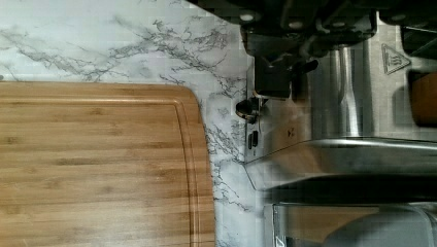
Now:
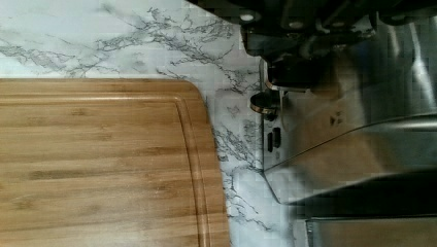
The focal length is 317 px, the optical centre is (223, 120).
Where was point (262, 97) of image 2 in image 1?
[245, 105]
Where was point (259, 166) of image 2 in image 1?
[242, 159]
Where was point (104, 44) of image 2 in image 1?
[116, 52]
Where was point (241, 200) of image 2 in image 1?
[226, 186]
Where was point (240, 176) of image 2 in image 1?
[226, 167]
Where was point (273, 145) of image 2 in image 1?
[252, 144]
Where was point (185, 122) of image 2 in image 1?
[182, 122]
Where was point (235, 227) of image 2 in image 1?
[219, 208]
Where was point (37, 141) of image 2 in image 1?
[62, 134]
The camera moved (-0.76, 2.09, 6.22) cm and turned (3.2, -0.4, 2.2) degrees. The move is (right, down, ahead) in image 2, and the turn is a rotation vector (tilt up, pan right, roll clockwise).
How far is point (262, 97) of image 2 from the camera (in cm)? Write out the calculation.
In image 1: (245, 105)
Lens distortion: small
With the camera's turn undone = (245, 105) rotated by (-3.2, 0.4, -2.2) degrees = (247, 122)
Shift in y = 122 - 97 = 25 px
Pixels from centre = 122 - 120 = 2 px
Depth = (focal length · move down - pixels from centre · move ahead) / shift = (317 · 2.09 - 2 · 6.22) / 25 = (662.53 - 12.44) / 25 = 650.09 / 25 = 26.0 cm
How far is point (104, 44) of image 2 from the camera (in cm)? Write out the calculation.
In image 1: (116, 52)
Lens distortion: small
With the camera's turn undone = (116, 52) rotated by (-3.2, 0.4, -2.2) degrees = (117, 74)
Shift in y = 74 - 44 = 30 px
Pixels from centre = 74 - 120 = -46 px
Depth = (focal length · move down - pixels from centre · move ahead) / shift = (317 · 2.09 - (-46) · 6.22) / 30 = (662.53 - (-286.12)) / 30 = 948.65 / 30 = 31.6 cm
